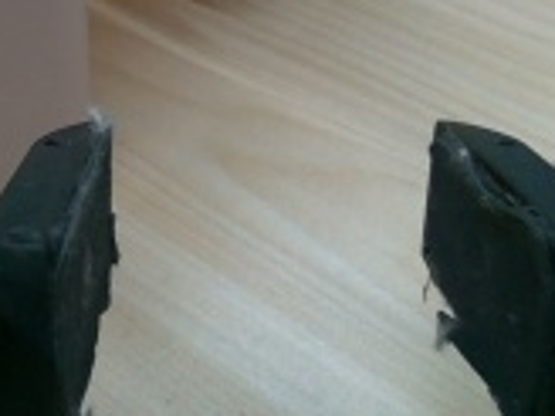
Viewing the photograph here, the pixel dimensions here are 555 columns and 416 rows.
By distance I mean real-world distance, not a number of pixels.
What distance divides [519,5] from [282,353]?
0.169m

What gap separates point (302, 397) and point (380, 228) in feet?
0.175

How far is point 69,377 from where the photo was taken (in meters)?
0.077

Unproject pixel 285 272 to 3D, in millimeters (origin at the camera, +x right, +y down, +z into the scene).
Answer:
(2, 16, 192)

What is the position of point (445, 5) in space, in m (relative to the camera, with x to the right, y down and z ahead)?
(0.061, -0.074, 0.269)

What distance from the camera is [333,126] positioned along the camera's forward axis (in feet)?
0.738

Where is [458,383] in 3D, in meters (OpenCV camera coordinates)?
(0.041, 0.040, 0.181)

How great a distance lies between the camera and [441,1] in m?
0.270

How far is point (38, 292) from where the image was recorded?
0.230 ft

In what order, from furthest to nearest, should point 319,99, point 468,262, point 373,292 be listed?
point 319,99
point 373,292
point 468,262

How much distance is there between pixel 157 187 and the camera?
20.2 centimetres

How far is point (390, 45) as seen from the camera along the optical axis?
0.823 feet

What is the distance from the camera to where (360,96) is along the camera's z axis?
235 mm

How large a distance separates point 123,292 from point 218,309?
0.078 feet

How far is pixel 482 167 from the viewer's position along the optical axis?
90 mm

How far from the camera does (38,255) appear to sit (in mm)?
69

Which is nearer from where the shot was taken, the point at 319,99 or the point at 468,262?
the point at 468,262

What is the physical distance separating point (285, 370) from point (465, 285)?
91 mm

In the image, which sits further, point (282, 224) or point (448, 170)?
point (282, 224)

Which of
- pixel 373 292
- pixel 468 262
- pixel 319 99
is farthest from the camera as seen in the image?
pixel 319 99

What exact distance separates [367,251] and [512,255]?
0.387 feet

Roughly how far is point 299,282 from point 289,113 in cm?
5.9

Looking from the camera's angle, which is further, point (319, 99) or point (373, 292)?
point (319, 99)
